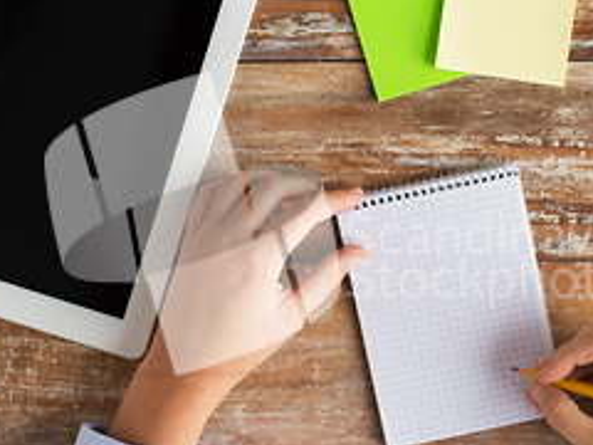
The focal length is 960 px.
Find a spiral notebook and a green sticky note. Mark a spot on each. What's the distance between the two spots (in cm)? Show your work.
Spiral notebook: pixel (448, 302), depth ~ 57.1 cm
Green sticky note: pixel (401, 18), depth ~ 56.5 cm
Difference across the image ~ 17.0 cm
Depth difference = 57.1 - 56.5 = 0.6 cm
Straight-line distance = sqrt(difference across the image**2 + depth difference**2) = sqrt(17.0**2 + 0.6**2) = 17.0 cm
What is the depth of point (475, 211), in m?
0.570
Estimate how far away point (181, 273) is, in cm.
55.4
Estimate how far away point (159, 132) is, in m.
0.549
